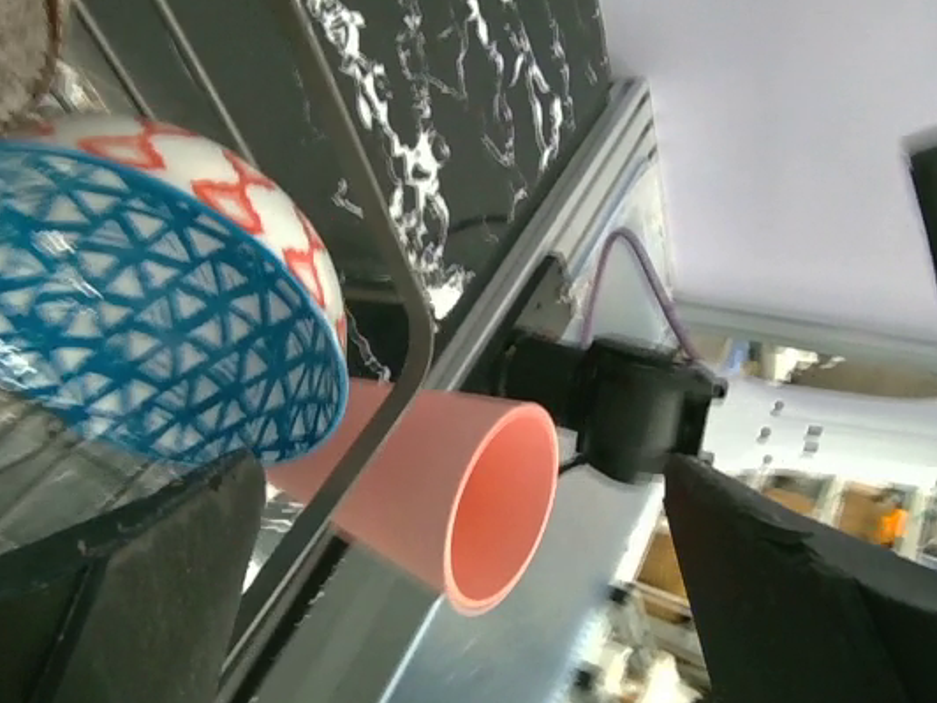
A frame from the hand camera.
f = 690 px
[request] From the viewpoint of someone looking back toward the camera, is the red patterned bowl near (173, 154) on their right or left?
[reply] right
[request] If this photo were cut into a left photo and a right photo, which one, right or left, would the blue bowl near (90, 289) mostly fit into?
[reply] left
